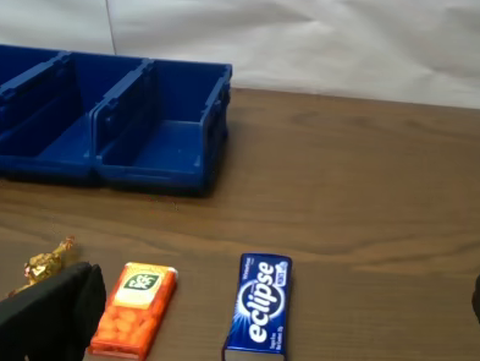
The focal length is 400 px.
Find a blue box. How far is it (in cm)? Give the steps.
Pixel: (259, 302)
Opposite edges: (235, 306), (287, 309)
Apparent span = √((287 − 235)² + (309 − 306)²) = 52 px
Physical span ≈ 3.4 cm
Depth = focal length × physical span ÷ apparent span = 400 × 3.4 ÷ 52 = 26.2 cm
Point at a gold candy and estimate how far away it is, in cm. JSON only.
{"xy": [49, 266], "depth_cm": 28.4}
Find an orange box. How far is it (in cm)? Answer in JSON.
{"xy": [134, 295], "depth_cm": 26.4}
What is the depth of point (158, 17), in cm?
55.6
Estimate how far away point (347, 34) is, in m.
0.56
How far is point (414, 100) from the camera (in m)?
0.61
